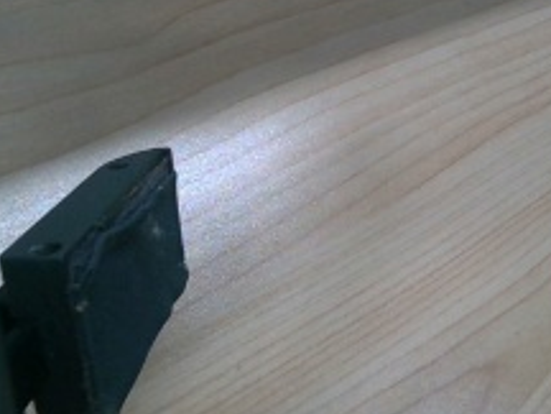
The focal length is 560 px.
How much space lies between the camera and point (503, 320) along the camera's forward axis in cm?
15.5

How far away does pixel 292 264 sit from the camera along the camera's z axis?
0.464 feet

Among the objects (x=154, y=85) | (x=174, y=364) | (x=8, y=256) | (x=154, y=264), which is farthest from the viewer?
(x=154, y=85)

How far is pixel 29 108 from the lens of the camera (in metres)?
0.135

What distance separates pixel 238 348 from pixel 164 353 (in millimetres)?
16

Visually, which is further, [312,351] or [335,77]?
[335,77]

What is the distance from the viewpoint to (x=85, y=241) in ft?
0.246

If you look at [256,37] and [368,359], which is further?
[256,37]

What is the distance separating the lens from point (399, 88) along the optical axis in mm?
173

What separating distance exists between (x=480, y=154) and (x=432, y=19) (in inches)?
2.09

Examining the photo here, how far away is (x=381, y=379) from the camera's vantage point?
138 millimetres

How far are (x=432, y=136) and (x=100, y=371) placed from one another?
12.6cm

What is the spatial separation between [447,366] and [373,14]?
114 mm

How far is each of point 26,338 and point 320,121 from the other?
10.5 centimetres

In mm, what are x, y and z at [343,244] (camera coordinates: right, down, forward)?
(18, 10, 148)

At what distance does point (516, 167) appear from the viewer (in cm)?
17.7

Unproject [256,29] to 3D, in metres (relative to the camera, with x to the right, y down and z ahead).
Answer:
(-0.005, -0.052, 0.163)

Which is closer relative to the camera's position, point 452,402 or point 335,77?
point 452,402

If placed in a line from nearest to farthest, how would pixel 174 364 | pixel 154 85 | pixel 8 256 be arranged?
1. pixel 8 256
2. pixel 174 364
3. pixel 154 85

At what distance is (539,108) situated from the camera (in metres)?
0.192

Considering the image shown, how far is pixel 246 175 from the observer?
146 millimetres

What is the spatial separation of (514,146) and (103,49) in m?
0.131

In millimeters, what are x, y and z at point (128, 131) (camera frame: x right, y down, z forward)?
(-35, -18, 141)
